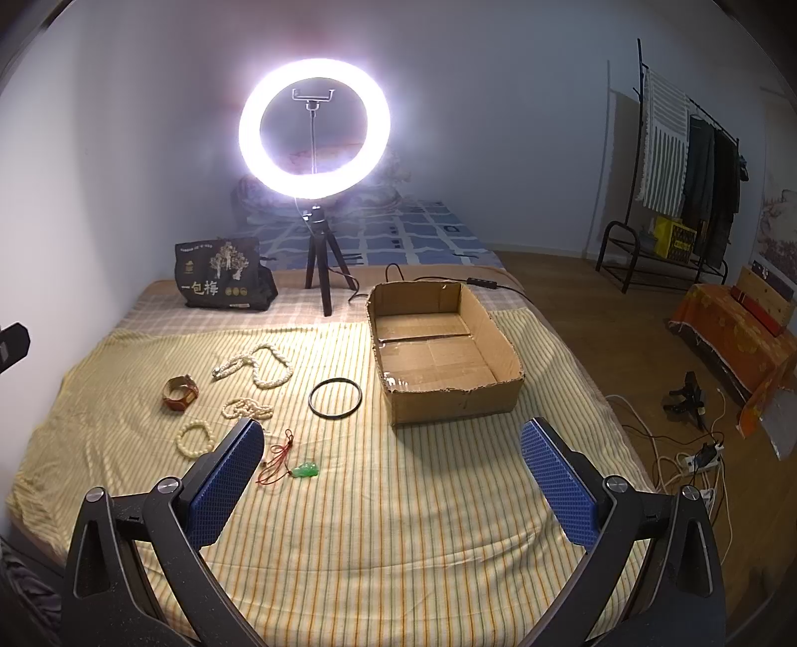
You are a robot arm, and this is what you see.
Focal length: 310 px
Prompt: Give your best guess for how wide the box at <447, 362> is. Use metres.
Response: About 0.190 metres, judging by the image.

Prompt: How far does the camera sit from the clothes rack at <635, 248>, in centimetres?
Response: Its depth is about 129.3 centimetres.

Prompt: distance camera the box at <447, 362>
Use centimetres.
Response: The box at <447, 362> sits about 44.1 centimetres away.

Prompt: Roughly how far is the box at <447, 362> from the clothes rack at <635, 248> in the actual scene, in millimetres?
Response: Best guess: 1644 millimetres.

